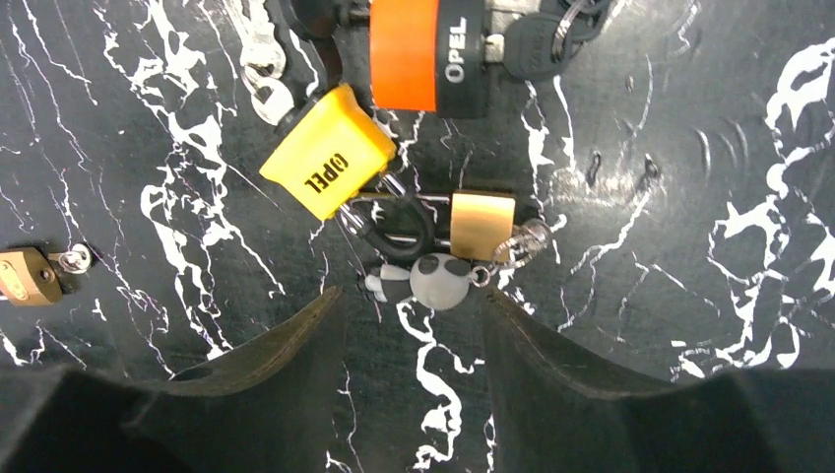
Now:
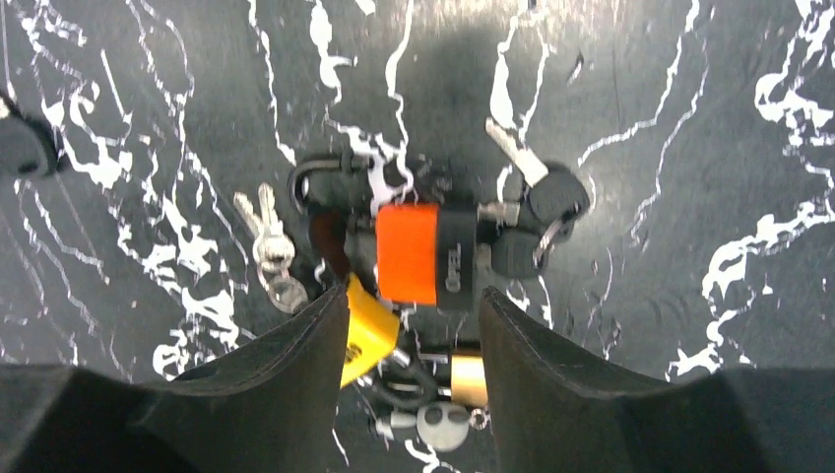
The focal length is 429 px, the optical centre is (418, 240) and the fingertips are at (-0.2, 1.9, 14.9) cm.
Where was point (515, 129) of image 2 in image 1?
out of view
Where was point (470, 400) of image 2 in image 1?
[472, 254]
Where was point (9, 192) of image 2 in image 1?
out of view
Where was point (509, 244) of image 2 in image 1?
[524, 32]
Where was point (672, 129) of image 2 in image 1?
out of view
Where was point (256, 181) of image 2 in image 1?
out of view
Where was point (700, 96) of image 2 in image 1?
out of view
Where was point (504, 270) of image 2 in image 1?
[518, 68]
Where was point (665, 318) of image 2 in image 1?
[714, 157]
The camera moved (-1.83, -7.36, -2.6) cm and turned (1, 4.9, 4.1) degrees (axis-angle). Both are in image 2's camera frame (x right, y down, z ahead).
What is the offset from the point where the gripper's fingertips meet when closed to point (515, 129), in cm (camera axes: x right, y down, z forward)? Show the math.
Match in image 1: out of view, so can't triangulate
Depth by eye ≈ 17.2 cm
Right of the camera = (x - centre x) · depth / focal length = (515 - 418) · 17.2 / 429 = 3.9 cm
Down from the camera = (y - centre y) · depth / focal length = (129 - 240) · 17.2 / 429 = -4.5 cm
From the fingertips = (right, down, depth) - fingertips = (3.9, -4.5, 17.2) - (-0.2, 1.9, 14.9) = (4.1, -6.4, 2.3) cm
If I closed now, would that point be between the fingertips? no
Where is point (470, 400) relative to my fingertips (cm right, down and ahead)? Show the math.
Match in image 1: (472, 254)
Lens distortion: small
Without the rotation = (472, 254) rotated by (-1, -4.9, -4.1) degrees = (436, 259)
Disparity in y = 259 - 400 = -141 px
Pixels from centre = 259 - 240 = 19 px
Depth = (focal length · move down - pixels from centre · move ahead) / disparity = (429 · (-7.36) - 19 · (-2.6)) / (-141) = (-3157.44 - (-49.4)) / (-141) = -3108.04 / (-141) = 22.0 cm
Right of the camera = (x - centre x) · depth / focal length = (470 - 418) · 22.0 / 429 = 2.7 cm
Down from the camera = (y - centre y) · depth / focal length = (400 - 240) · 22.0 / 429 = 8.2 cm
From the fingertips = (right, down, depth) - fingertips = (2.7, 8.2, 22.0) - (-0.2, 1.9, 14.9) = (2.9, 6.3, 7.1) cm
If I closed now, would that point be between the fingertips? no
